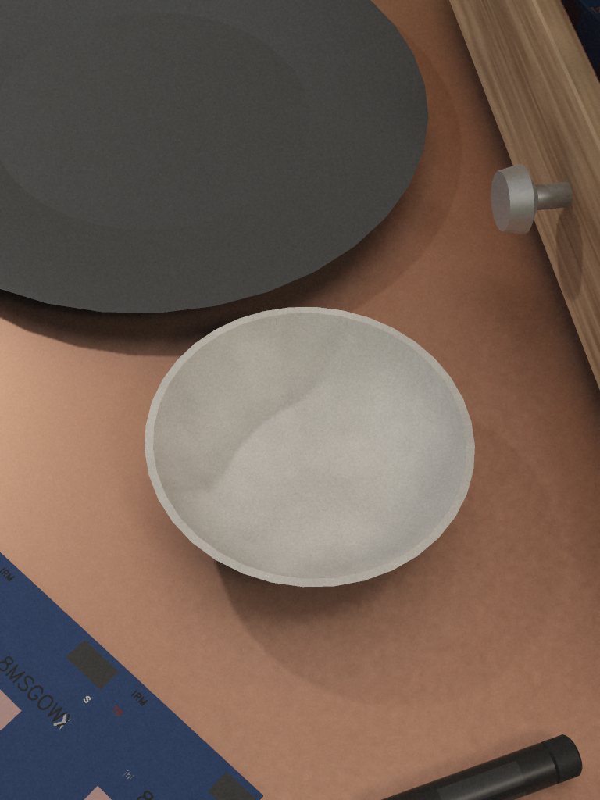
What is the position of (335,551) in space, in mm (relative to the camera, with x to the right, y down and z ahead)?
(13, 54, 407)

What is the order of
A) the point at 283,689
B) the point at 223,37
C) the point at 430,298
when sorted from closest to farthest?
the point at 283,689, the point at 430,298, the point at 223,37

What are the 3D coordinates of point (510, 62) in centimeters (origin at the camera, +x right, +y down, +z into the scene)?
(9.3, -14.9, 50.5)

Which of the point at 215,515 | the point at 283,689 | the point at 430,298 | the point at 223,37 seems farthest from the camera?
the point at 223,37

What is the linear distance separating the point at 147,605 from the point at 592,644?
157 mm

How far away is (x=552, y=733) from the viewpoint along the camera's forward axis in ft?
1.25

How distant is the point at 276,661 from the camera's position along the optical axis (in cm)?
39.0

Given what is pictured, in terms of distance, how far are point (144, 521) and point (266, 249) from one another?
131 mm

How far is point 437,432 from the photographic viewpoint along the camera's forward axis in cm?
42.6

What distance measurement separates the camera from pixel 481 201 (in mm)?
516

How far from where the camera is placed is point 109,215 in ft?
1.63

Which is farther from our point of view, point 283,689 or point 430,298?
point 430,298

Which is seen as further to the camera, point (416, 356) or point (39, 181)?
point (39, 181)

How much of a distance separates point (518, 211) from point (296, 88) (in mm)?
156

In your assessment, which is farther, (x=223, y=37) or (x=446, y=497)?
(x=223, y=37)

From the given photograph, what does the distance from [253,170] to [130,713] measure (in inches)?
10.12

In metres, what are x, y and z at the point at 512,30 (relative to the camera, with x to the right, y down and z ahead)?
(0.093, -0.161, 0.497)

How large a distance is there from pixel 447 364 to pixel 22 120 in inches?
9.08

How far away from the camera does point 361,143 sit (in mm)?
519

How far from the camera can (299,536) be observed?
0.41 metres

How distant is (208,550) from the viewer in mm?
383

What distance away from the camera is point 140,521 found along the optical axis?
16.48 inches

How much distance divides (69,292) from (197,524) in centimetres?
12.1
